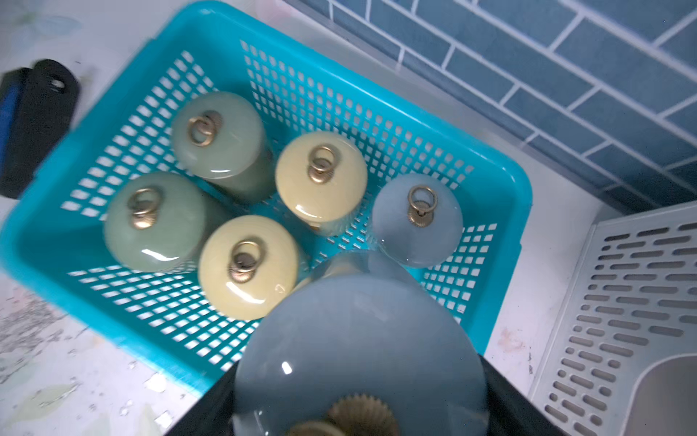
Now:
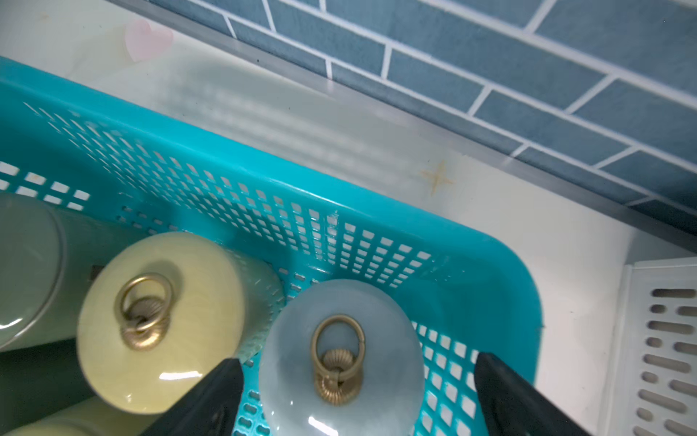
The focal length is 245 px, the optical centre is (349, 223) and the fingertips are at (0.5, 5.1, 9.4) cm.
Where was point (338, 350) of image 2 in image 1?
[422, 201]
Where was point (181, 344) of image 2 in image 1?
[339, 186]
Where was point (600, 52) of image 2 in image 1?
[592, 70]
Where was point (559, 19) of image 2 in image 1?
[569, 45]
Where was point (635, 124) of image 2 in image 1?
[610, 123]
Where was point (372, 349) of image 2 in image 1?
[440, 205]
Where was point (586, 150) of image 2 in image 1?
[577, 140]
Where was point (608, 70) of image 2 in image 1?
[595, 82]
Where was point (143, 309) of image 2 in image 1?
[321, 163]
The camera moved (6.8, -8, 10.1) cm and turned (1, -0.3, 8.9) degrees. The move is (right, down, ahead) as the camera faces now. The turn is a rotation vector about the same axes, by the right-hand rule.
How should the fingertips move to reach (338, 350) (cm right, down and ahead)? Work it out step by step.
In image 1: (422, 201)
Lens distortion: small
Without the rotation = (422, 201) rotated by (-1, 0.3, -8.9) degrees = (419, 194)
Parallax in y = 194 − 350 = -156 px
Pixels from centre = 194 − 223 = -29 px
Depth = (focal length × move down − pixels from centre × move ahead) ÷ parallax = (245 × (-8) − (-29) × 10.1) ÷ (-156) = (-1960 − (-292.9)) ÷ (-156) = -1667.1 ÷ (-156) = 10.7 cm
Right of the camera ≈ -0.5 cm
Down from the camera ≈ 5.1 cm
Offset = (right, down, depth) − fingertips = (-0.5, 5.1, 10.7) − (0.5, 5.1, 9.4) = (-1.0, 0.0, 1.3) cm
Between the fingers? maybe
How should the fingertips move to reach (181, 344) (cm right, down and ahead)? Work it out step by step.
In image 1: (339, 186)
Lens distortion: small
Without the rotation = (339, 186) rotated by (-1, 0.3, -8.9) degrees = (335, 192)
Parallax in x = 335 − 181 = 154 px
Pixels from centre = 335 − 349 = -14 px
Depth = (focal length × move right − pixels from centre × move ahead) ÷ parallax = (245 × 6.8 − (-14) × 10.1) ÷ 154 = (1666 − (-141.4)) ÷ 154 = 1807.4 ÷ 154 = 11.7 cm
Right of the camera ≈ -8.0 cm
Down from the camera ≈ 5.4 cm
Offset = (right, down, depth) − fingertips = (-8.0, 5.4, 11.7) − (0.5, 5.1, 9.4) = (-8.5, 0.3, 2.3) cm
Between the fingers? no
